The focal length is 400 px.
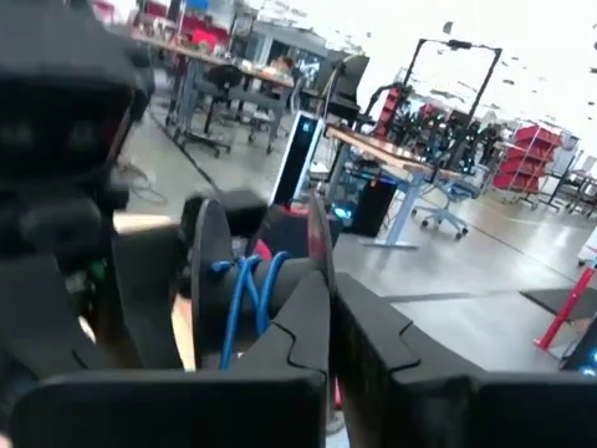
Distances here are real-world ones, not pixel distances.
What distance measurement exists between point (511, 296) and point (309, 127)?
2.24m

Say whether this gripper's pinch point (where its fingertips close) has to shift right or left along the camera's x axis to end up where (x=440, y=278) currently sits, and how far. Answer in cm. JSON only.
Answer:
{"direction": "right", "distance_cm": 115.4}

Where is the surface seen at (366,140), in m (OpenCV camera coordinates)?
(0.622, -0.773, 3.673)

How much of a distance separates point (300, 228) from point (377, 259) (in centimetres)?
109.3

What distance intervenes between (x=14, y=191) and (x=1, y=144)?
0.02 metres

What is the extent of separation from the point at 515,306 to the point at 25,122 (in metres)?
3.61

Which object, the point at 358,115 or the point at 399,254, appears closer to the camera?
the point at 399,254

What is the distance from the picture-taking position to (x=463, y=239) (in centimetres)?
444.3

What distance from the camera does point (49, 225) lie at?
5.28 inches

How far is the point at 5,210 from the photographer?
5.08 inches

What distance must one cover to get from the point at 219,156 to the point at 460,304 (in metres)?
3.14

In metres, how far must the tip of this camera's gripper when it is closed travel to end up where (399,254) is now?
3.55

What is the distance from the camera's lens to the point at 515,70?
16.472 ft

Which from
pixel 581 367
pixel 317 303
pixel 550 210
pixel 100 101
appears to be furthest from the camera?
pixel 550 210

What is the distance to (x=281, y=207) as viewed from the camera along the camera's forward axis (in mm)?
2534

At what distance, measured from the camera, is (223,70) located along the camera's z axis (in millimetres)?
4862

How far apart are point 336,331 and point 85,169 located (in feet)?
0.36

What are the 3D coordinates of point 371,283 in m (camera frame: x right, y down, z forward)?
(0.515, 0.419, 2.845)

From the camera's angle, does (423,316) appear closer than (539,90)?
Yes

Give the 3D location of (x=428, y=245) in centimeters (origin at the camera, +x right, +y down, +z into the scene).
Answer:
(127.2, 21.3, 393.1)

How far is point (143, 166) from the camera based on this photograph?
3.73 meters

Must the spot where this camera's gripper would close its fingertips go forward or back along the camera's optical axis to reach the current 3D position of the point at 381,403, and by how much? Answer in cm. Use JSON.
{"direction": "back", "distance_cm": 4.8}

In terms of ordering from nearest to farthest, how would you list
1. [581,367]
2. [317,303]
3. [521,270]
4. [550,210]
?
[317,303]
[581,367]
[521,270]
[550,210]

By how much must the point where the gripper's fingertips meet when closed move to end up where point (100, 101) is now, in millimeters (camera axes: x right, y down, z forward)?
(-69, -56, 11)

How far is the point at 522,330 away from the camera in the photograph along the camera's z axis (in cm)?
282.4

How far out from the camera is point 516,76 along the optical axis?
505.0cm
